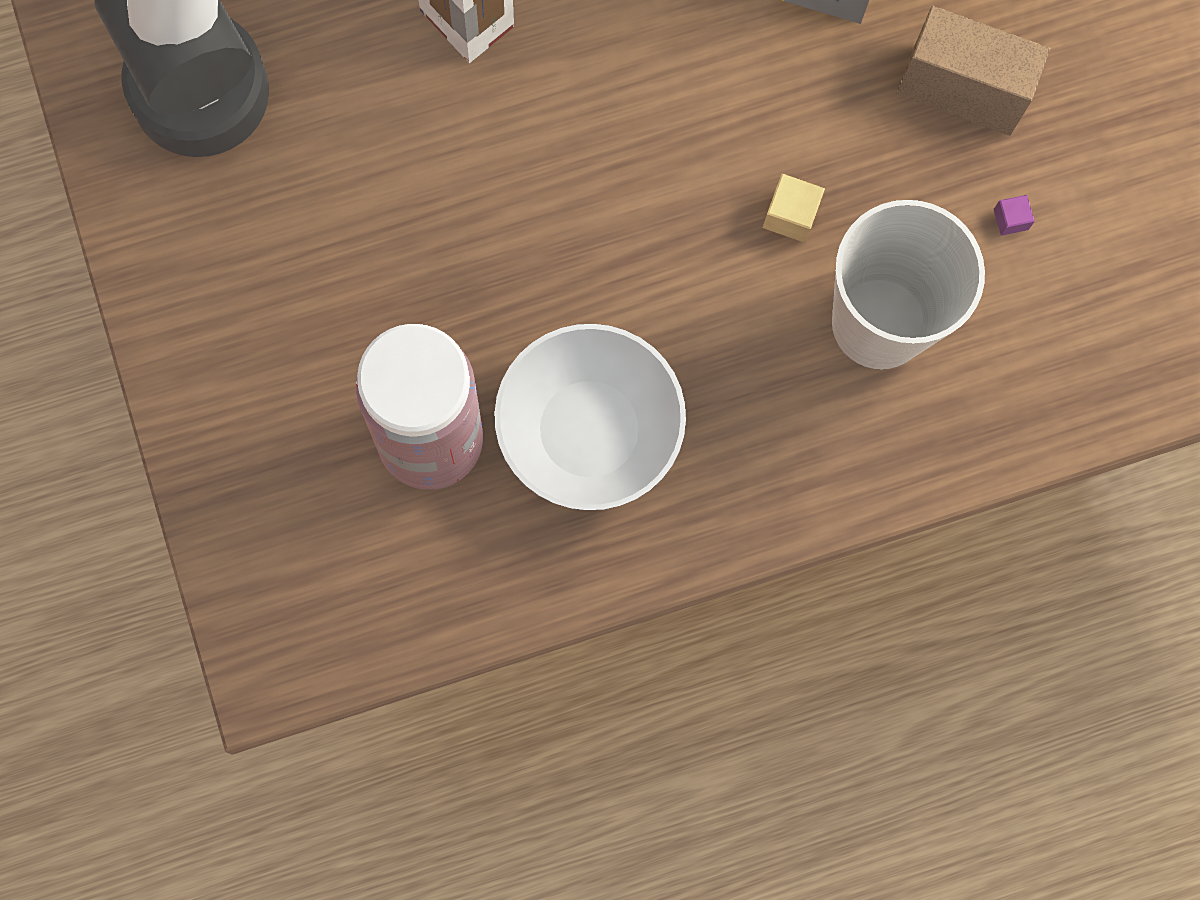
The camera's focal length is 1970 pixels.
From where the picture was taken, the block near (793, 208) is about one thousand one hundred fifty-five millimetres away.
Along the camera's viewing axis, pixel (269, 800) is one thousand seven hundred six millimetres out.
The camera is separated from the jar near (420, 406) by one thousand millimetres.
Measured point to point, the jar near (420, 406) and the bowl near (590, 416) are one hundred seventy-three millimetres apart.
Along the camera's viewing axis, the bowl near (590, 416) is one thousand one hundred fifty millimetres out.
